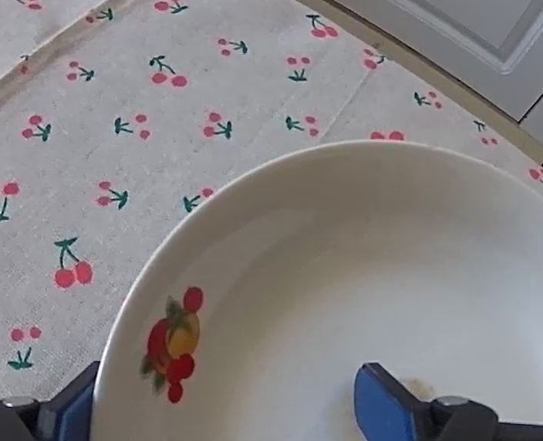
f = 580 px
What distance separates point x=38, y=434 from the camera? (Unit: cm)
It's about 10.0 centimeters away.
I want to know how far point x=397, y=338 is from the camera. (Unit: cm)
16.9 centimeters or so.
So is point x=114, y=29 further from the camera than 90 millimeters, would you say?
yep
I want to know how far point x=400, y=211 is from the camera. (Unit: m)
I'd estimate 0.172 meters.
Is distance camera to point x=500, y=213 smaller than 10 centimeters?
nope
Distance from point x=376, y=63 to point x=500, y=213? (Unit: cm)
Roughly 10.1 centimeters in a straight line.
